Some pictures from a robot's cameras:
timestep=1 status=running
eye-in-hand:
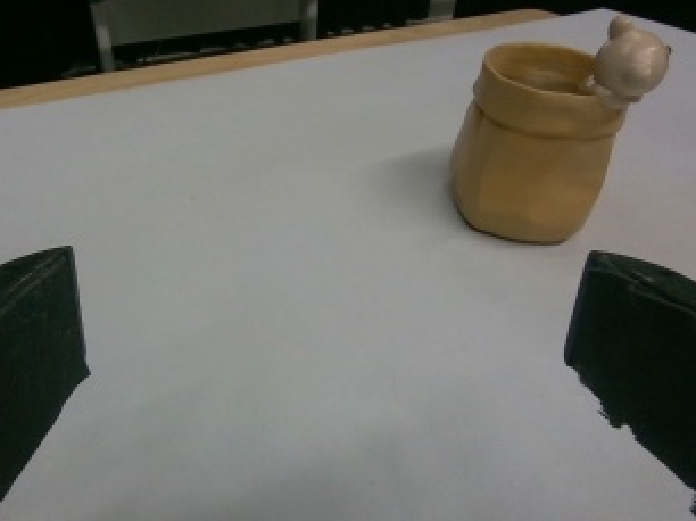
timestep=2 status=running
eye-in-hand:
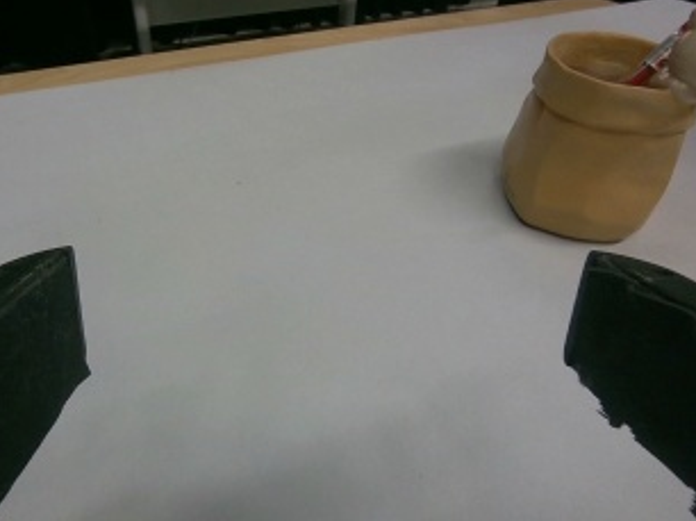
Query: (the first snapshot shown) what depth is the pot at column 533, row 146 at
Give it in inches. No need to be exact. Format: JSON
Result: {"answer_in": 9}
